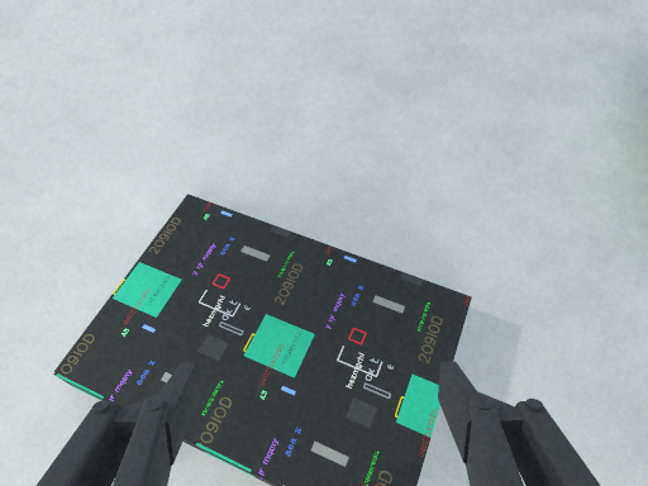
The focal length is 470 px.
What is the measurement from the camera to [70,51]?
0.391 metres

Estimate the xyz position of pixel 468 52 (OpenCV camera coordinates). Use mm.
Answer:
(120, -157, 389)

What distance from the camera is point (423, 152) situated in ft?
1.076

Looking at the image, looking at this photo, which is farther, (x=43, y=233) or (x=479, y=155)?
(x=479, y=155)

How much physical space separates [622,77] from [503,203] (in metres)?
0.172

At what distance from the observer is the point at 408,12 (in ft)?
1.379

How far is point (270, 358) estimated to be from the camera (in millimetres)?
225

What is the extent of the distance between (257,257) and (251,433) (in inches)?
3.56

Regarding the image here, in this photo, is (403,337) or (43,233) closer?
(403,337)

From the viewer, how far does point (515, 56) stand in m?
0.386

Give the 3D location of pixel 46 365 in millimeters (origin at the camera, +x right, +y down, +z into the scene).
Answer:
(-146, 64, 247)

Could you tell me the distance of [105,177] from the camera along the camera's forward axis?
31.6 cm

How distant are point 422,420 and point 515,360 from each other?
0.232 ft

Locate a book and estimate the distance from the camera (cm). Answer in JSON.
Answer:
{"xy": [277, 349], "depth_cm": 22.8}

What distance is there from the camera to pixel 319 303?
0.241m

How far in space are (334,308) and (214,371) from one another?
6.6cm

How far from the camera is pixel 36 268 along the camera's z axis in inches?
10.96

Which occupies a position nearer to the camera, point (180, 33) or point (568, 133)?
point (568, 133)
